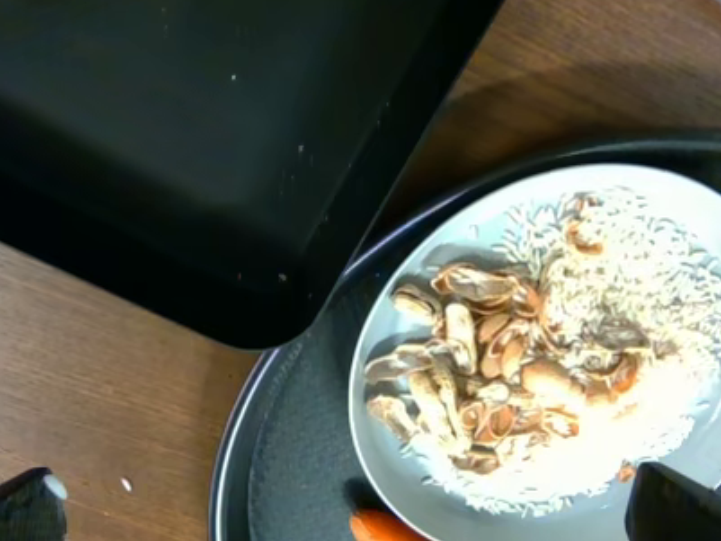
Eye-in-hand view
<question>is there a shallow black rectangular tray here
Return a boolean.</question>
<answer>True</answer>
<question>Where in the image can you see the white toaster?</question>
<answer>Not found</answer>
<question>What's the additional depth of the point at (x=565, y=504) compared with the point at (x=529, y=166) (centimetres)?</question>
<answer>6.4</answer>
